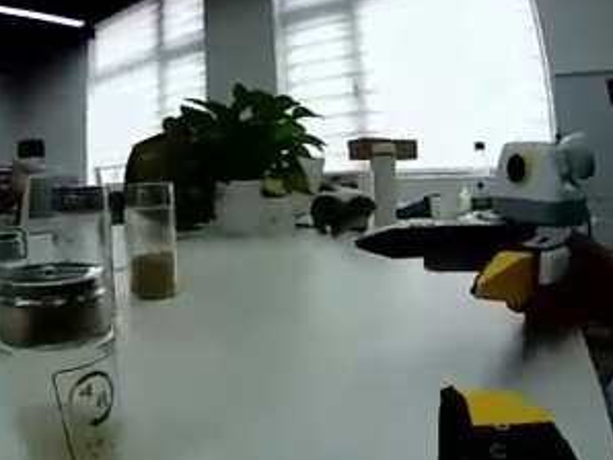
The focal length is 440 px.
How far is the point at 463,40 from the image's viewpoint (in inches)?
87.07

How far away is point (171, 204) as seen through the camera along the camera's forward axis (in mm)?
431

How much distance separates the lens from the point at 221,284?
0.50 m

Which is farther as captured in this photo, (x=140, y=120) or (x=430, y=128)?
(x=140, y=120)

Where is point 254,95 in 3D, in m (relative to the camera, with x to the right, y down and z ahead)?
(-0.117, -0.318, 0.985)

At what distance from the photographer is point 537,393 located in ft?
0.68

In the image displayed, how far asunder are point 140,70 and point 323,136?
194.2cm

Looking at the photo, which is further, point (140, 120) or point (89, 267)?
point (140, 120)

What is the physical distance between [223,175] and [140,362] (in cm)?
76.8

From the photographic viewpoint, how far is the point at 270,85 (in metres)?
2.80

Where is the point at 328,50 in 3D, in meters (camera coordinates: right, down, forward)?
(0.177, -1.143, 2.625)

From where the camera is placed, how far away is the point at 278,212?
1.00 meters

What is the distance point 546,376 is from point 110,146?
4157 mm

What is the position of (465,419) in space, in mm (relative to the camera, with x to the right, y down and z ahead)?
(39, 44, 90)

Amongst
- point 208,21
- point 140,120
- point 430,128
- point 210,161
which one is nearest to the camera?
point 210,161

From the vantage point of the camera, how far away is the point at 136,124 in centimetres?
356.3

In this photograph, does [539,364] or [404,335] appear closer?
[539,364]

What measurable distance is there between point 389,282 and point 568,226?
0.24 metres

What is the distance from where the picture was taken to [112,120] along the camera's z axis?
3.74 metres

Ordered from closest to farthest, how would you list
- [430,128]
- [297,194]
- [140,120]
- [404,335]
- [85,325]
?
[85,325] < [404,335] < [297,194] < [430,128] < [140,120]

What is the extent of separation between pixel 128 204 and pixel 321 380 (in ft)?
0.91

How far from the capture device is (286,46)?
9.073 ft

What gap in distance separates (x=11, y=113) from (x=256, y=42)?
11.767ft
